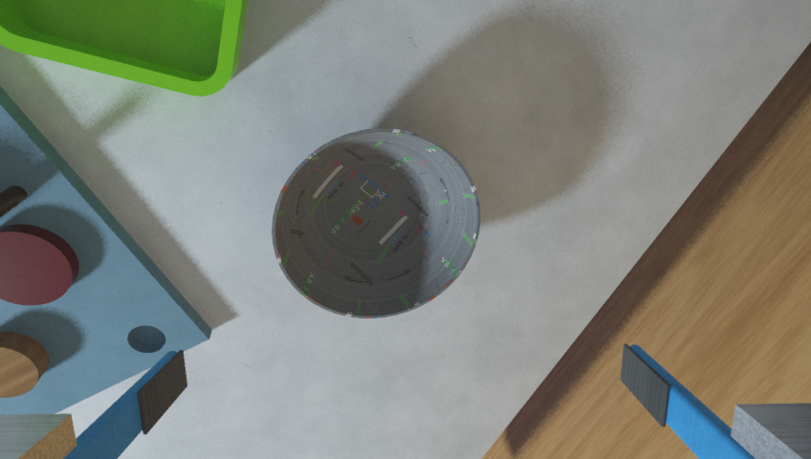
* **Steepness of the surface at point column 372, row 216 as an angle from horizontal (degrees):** 0
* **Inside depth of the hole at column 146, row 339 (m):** 0.008
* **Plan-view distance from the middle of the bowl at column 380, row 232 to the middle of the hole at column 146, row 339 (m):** 0.164
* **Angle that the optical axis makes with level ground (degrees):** 61
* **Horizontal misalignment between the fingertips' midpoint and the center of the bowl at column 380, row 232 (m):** 0.036
